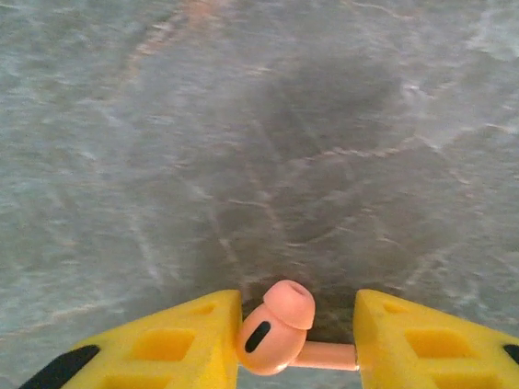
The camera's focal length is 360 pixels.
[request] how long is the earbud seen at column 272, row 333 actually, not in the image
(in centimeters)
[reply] 2 centimeters
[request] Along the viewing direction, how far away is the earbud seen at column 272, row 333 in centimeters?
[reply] 8 centimeters
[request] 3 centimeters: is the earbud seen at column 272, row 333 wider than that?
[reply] Nope
